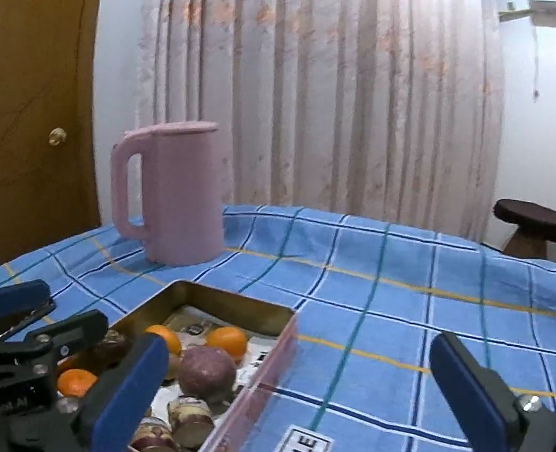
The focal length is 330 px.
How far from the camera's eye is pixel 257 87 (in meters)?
1.119

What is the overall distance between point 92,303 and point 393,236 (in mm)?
444

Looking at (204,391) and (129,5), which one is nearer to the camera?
(204,391)

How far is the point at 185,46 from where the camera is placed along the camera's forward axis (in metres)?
0.929

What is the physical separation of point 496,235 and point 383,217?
136.2 centimetres

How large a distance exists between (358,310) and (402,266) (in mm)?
112

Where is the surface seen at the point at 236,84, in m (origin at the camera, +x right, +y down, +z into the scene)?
(-0.156, -0.520, 1.115)

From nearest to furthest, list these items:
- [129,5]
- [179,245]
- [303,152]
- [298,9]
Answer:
[179,245] → [129,5] → [298,9] → [303,152]

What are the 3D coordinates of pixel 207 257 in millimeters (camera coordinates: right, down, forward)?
(-115, 50, 517)

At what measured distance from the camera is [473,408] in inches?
2.78

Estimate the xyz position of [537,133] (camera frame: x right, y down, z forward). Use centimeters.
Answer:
(197.8, -75.8, 183.8)

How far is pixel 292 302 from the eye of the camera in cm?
39.9

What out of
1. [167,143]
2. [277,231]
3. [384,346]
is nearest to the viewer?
[384,346]

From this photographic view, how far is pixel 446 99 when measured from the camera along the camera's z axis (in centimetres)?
171.7

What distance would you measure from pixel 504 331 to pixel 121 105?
1.150 meters

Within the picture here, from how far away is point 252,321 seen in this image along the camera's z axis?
33.5cm

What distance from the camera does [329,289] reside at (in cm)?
43.4

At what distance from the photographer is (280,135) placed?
1.274 meters

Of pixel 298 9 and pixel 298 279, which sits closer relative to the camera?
pixel 298 279

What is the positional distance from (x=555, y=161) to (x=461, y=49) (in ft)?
3.707

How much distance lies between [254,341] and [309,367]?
6.6 centimetres

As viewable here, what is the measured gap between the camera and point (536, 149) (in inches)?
73.89

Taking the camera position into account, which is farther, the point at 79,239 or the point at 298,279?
the point at 79,239
